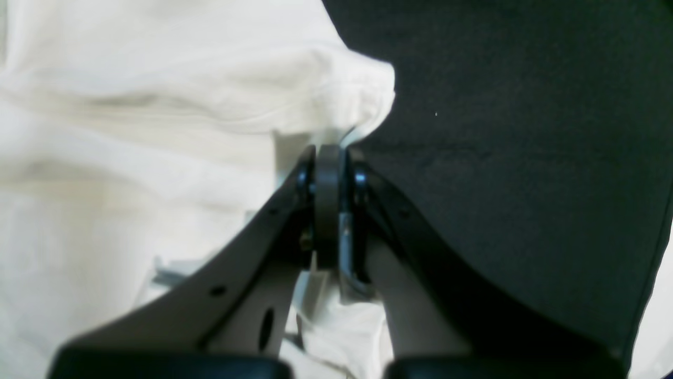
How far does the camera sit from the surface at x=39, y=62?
about 12.6 cm
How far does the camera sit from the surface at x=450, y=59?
about 15.8 cm
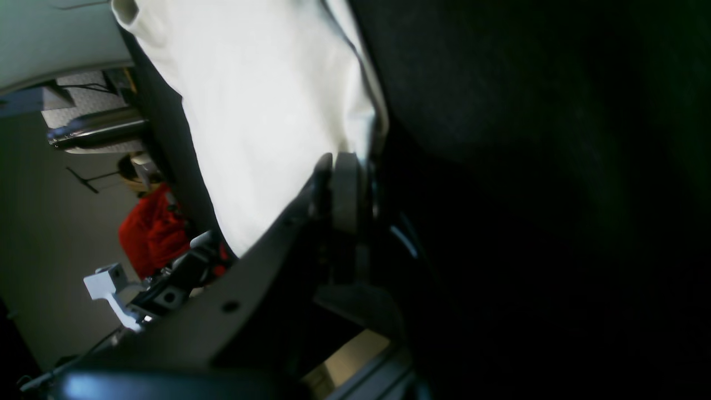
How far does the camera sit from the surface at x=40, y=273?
about 252.8 cm
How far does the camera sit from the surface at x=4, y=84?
about 46.7 cm
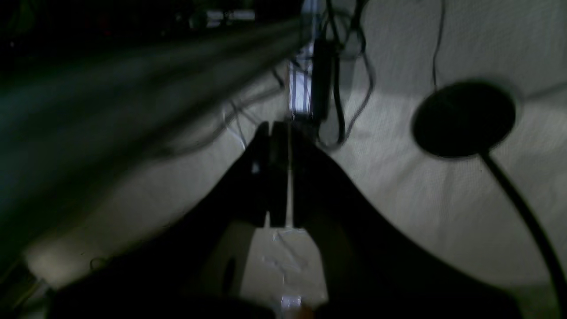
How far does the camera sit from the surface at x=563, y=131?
about 31.0 cm
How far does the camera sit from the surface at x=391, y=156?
about 38.6 cm
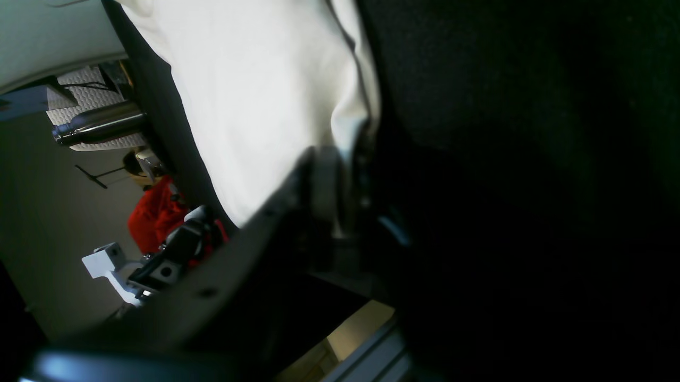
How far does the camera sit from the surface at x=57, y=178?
about 258.4 cm
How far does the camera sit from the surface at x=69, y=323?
about 265.1 cm
